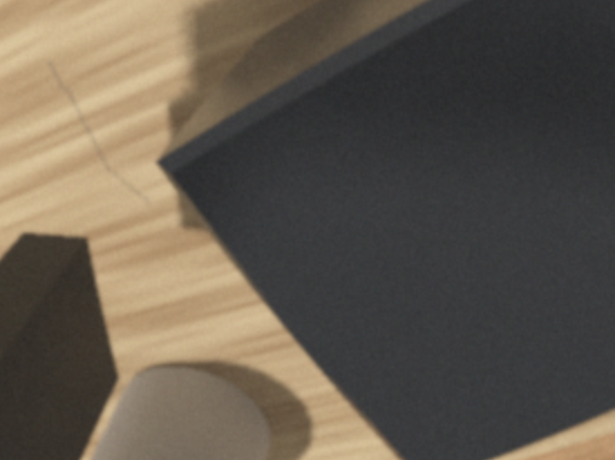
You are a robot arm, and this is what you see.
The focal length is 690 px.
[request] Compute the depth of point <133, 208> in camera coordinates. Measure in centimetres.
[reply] Roughly 11.9 cm from the viewpoint.
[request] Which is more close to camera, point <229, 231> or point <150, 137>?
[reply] Point <229, 231> is in front.
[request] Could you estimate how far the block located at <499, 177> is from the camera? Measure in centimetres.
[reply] Close to 5.5 cm.
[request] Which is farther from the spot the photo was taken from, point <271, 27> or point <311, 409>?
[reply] Point <311, 409> is further away.
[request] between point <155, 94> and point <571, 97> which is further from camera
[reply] That's point <155, 94>.
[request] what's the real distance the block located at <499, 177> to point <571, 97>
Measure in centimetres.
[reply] Just about 0.9 cm.
